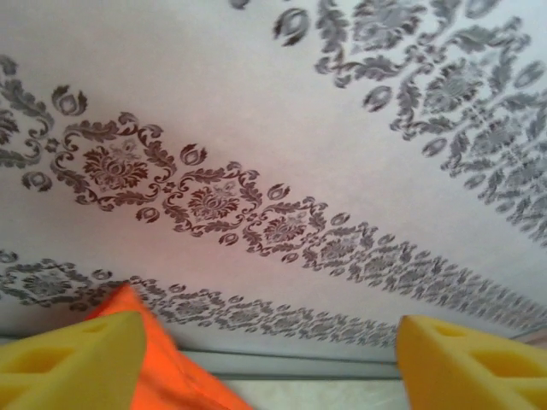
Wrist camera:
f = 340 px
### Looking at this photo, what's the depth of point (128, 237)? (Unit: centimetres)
21.7 cm

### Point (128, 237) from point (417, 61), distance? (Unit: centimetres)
19.3 cm

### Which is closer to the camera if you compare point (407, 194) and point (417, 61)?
Point (417, 61)

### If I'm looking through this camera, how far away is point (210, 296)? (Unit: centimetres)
30.0 cm

